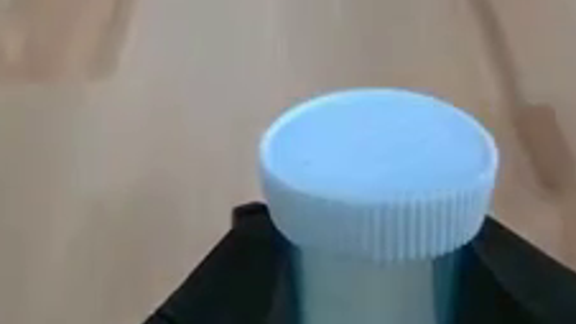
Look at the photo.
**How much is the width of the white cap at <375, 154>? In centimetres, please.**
2.4cm

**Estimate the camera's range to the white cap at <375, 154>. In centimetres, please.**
9.0cm

